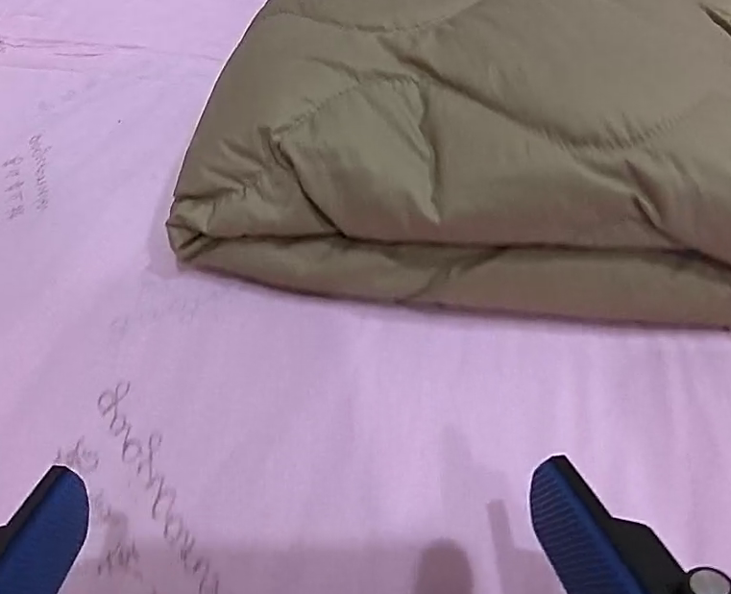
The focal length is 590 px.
point x=626, y=480 vs point x=201, y=207, which is further away
=> Point x=201, y=207
Would you say point x=564, y=199 lies more than 23 cm from where the camera is?
=> No
Let me know the depth of point x=633, y=334. I need it in centimeters.
=> 19.3 cm
Please compute the straight-line distance between point x=633, y=334 and point x=26, y=393. I need it in centimeters.
=> 21.1 cm
does point x=405, y=372 exceed 7 cm in distance from the camera
=> Yes
From point x=564, y=199, how far is point x=450, y=46 in centimeters?
=> 6.8 cm
